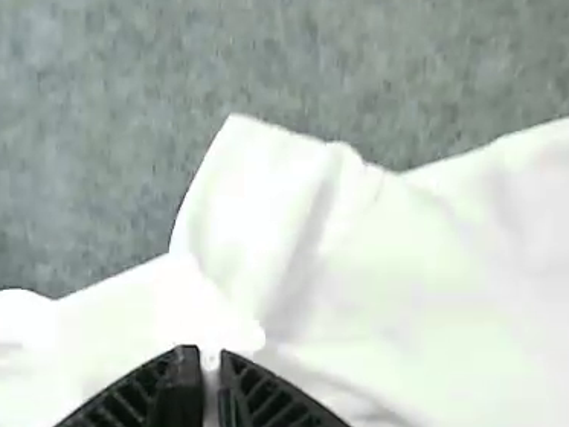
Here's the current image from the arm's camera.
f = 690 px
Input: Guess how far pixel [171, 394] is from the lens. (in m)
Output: I'd estimate 0.115 m.
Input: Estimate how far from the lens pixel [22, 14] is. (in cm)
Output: Estimated at 20.7 cm.
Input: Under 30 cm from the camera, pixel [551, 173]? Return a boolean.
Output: True
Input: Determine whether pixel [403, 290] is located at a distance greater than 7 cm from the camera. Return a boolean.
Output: True
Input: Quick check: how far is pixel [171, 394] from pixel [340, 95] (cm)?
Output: About 12.1 cm, straight-line.
